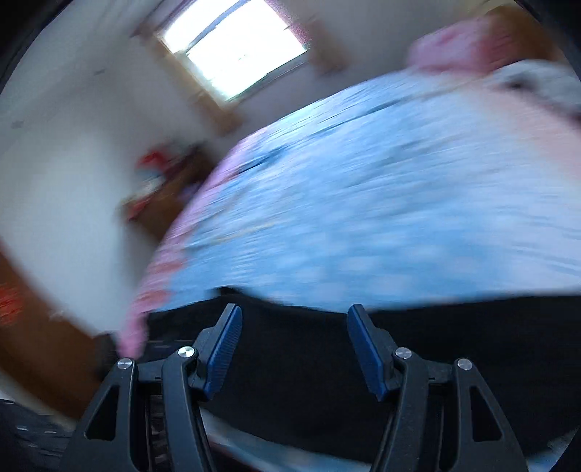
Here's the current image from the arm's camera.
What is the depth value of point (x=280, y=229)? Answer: Measured from the camera, point (x=280, y=229) is 0.467 m away.
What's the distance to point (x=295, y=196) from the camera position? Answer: From the look of it, point (x=295, y=196) is 0.515 m from the camera.
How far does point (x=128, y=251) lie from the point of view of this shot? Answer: The distance from the camera to point (x=128, y=251) is 1.880 m.
